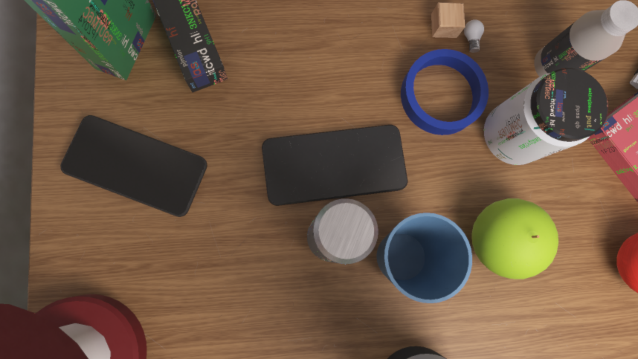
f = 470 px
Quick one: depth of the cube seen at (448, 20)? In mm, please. Approximately 530 mm.
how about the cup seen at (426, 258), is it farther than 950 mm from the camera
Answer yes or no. No.
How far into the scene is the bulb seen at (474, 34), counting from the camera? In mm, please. Approximately 541 mm.
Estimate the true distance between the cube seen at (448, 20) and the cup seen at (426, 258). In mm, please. Approximately 266 mm.
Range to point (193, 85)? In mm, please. Approximately 510 mm.
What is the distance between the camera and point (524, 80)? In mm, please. Approximately 556 mm.
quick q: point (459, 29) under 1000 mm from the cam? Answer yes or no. Yes.
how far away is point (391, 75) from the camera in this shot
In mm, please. Approximately 546 mm.
